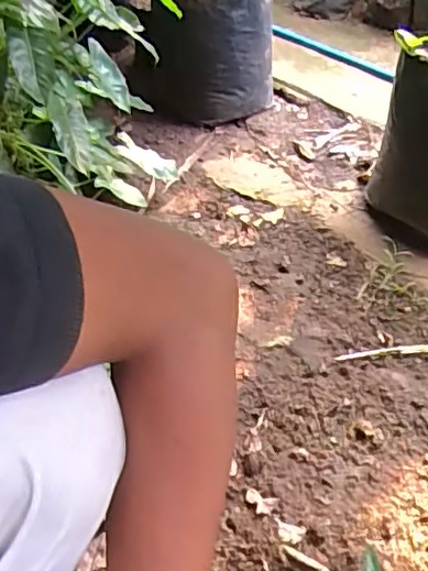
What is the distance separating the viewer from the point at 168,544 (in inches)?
12.51

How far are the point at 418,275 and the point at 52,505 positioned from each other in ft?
2.728

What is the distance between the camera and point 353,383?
0.863m

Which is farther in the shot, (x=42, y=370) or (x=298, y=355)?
(x=298, y=355)

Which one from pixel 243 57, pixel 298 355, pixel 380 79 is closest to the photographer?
pixel 298 355

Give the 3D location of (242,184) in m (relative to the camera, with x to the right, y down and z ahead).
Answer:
(0.054, -0.192, 1.169)

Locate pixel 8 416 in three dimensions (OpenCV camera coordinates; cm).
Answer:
(-7.8, 5.0, 24.4)

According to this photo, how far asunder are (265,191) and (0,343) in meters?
0.967

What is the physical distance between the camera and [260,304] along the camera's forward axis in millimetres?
946

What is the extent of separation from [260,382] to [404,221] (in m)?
0.405

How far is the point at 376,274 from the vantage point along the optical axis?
0.992 m

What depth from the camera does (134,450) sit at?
313 mm

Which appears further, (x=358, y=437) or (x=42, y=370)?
(x=358, y=437)

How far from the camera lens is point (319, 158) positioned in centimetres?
123.2

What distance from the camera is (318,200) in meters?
1.142

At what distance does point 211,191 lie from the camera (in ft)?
3.777

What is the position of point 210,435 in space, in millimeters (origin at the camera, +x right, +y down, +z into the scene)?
(-1, 75, 320)

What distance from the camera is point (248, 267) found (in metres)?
1.006

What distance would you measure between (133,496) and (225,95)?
1.093 metres

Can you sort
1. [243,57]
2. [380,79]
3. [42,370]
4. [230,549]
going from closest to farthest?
[42,370]
[230,549]
[243,57]
[380,79]

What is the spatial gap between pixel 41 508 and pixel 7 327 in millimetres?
87

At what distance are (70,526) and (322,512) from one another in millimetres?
512

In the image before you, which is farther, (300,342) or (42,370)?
(300,342)
